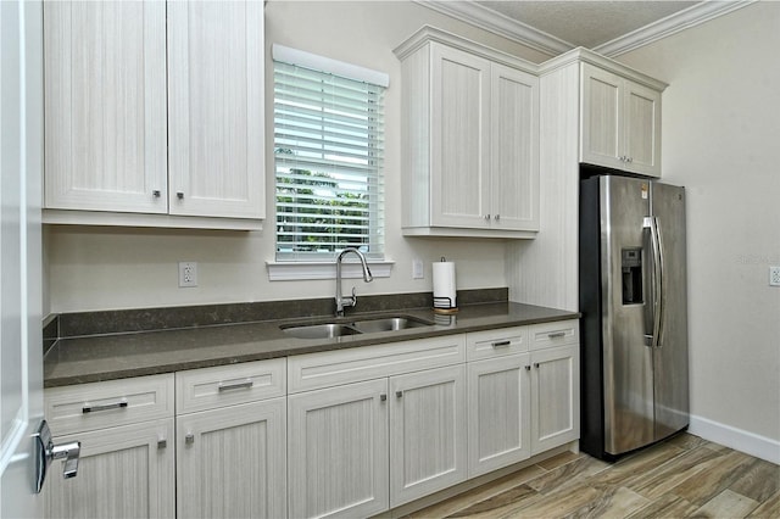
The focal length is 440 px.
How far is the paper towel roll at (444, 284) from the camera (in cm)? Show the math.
Endpoints: (443, 258), (445, 309)
Real size ≈ 31.1 cm
Size in the image = √((445 − 443)² + (309 − 258)²) = 51 px
Depth = focal length × real size ÷ size in the image = 440 × 31.1 ÷ 51 = 268.3 cm
